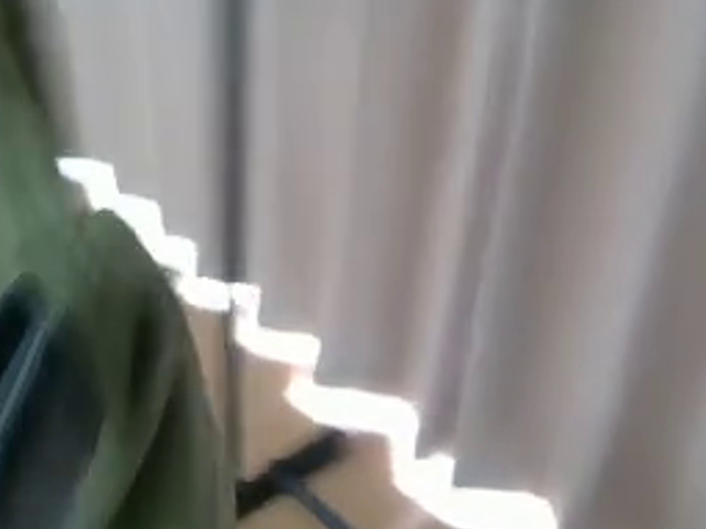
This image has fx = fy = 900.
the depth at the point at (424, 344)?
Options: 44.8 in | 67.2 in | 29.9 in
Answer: 44.8 in
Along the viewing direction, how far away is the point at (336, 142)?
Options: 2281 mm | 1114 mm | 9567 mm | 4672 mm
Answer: 1114 mm
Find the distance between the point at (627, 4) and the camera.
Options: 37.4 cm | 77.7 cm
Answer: 77.7 cm
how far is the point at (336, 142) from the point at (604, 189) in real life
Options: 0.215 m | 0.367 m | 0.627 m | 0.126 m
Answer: 0.367 m
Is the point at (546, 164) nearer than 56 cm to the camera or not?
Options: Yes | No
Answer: No
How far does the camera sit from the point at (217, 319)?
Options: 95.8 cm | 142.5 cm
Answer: 142.5 cm
